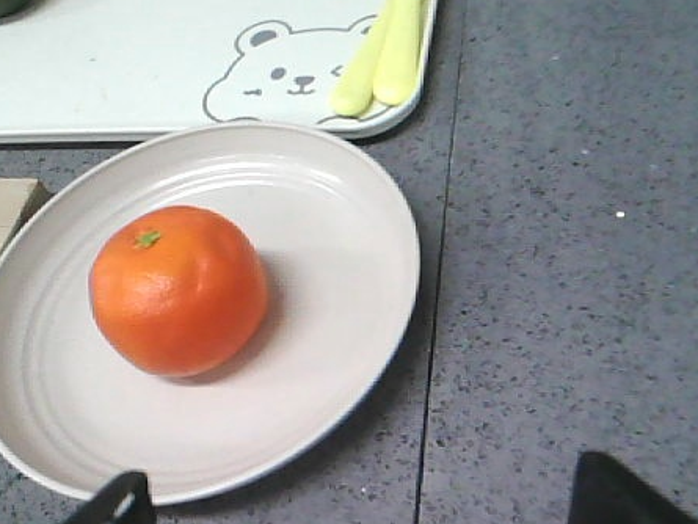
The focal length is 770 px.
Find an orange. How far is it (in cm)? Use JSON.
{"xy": [178, 280], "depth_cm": 29.5}
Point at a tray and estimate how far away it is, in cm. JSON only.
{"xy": [135, 44], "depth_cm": 49.1}
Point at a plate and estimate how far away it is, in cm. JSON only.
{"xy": [63, 405], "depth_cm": 33.0}
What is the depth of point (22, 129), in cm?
44.2
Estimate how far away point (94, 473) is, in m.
0.300
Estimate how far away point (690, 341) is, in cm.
30.2
